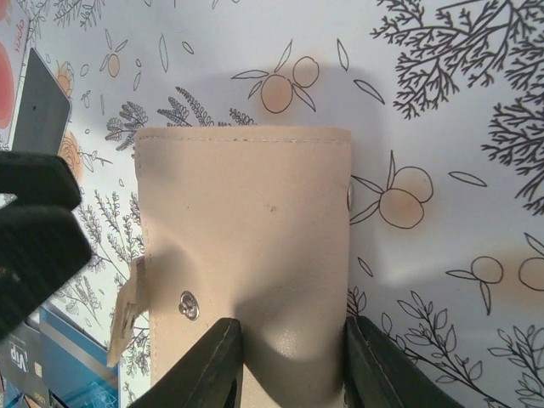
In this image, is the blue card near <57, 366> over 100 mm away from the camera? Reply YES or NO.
YES
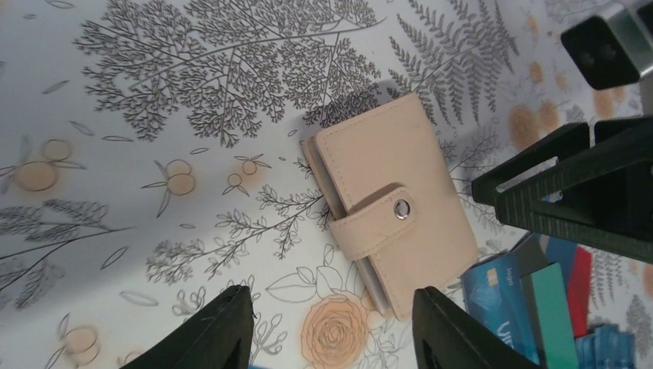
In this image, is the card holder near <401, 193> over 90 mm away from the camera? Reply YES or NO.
YES
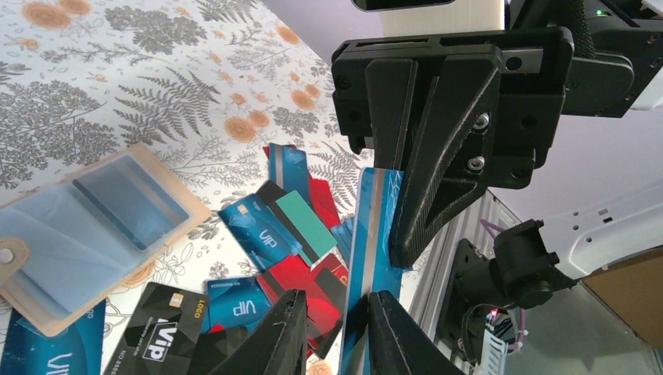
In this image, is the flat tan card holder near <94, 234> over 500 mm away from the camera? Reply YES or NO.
NO
